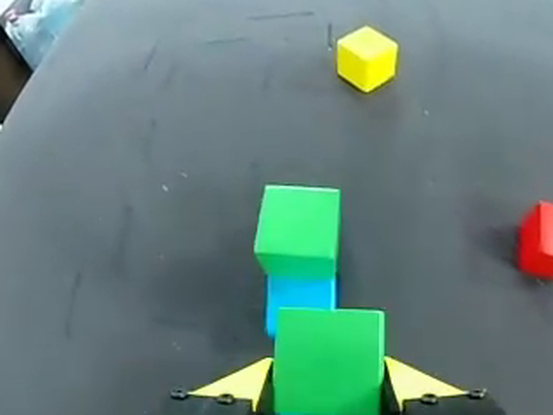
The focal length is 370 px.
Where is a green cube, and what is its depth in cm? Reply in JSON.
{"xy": [327, 353], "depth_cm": 9.2}
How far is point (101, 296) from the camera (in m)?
0.190
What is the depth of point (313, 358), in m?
0.092
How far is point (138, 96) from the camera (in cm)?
26.0
